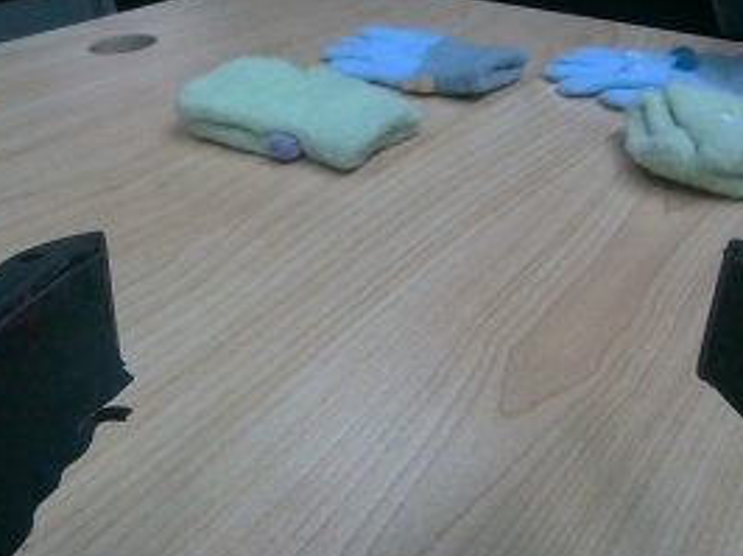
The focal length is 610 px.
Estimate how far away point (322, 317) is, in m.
0.196
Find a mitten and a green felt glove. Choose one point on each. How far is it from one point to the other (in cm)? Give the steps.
Mitten: at (420, 62), depth ≈ 35.9 cm
Green felt glove: at (289, 113), depth ≈ 28.7 cm
Gap in the image plane ≈ 8.3 cm
Depth gap = 35.9 - 28.7 = 7.2 cm
Distance = √(gap in the image plane² + depth gap²) = √(8.3² + 7.2²) = 11.0 cm
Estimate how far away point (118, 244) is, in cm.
23.4
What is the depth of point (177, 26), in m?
0.487
